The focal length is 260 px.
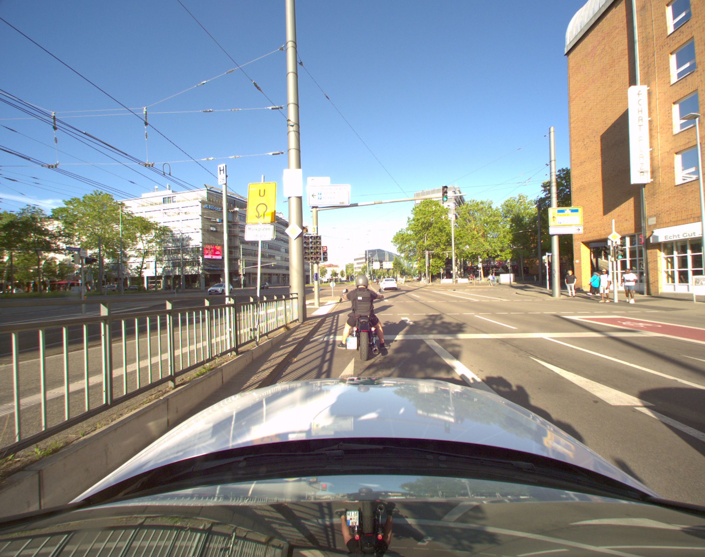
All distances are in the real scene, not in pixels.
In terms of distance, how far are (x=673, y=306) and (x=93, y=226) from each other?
76685 mm

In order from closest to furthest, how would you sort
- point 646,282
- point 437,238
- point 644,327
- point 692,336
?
point 692,336 → point 644,327 → point 646,282 → point 437,238

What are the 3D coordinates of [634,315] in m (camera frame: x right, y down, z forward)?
(10.26, 1.43, 9.78)

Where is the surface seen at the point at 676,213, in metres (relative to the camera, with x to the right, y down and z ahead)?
(17.51, -3.42, 14.49)

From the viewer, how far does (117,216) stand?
49821 mm

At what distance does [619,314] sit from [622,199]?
12.2 meters

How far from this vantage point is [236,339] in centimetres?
454

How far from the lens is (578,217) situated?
17853 millimetres

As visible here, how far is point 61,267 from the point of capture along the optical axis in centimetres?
7090

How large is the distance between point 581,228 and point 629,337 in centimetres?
1504

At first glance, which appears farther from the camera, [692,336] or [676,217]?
[676,217]

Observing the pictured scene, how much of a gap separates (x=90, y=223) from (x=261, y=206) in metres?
64.6

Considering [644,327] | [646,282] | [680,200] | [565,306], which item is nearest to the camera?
[644,327]

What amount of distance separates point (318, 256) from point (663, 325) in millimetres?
12940

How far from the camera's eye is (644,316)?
31.7 feet

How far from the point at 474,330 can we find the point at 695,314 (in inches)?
381

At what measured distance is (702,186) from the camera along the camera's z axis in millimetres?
13348

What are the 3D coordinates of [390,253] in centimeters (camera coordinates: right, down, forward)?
(527, -372, 4166)

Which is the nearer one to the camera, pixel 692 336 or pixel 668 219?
pixel 692 336

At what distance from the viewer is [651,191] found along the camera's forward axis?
1568cm

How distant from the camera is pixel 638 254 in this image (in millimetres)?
16790

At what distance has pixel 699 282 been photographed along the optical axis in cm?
1213

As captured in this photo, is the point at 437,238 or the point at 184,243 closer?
the point at 437,238
